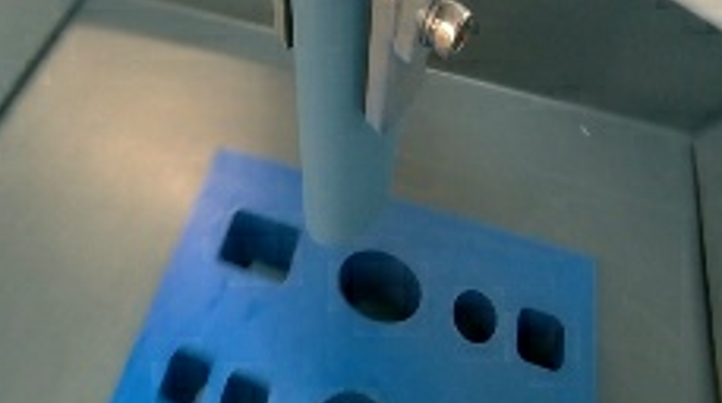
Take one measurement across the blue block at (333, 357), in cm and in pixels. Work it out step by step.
Physical size ≈ 23.6 cm
Edges: (130, 357), (594, 357)
Size in pixels = 594 - 130 = 464 px
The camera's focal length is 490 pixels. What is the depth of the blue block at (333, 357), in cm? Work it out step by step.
Depth = focal length * physical size / size in pixels = 490 * 23.6 / 464 = 24.9 cm
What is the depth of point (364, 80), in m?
0.135
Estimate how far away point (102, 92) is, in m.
0.419
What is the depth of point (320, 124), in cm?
14.6
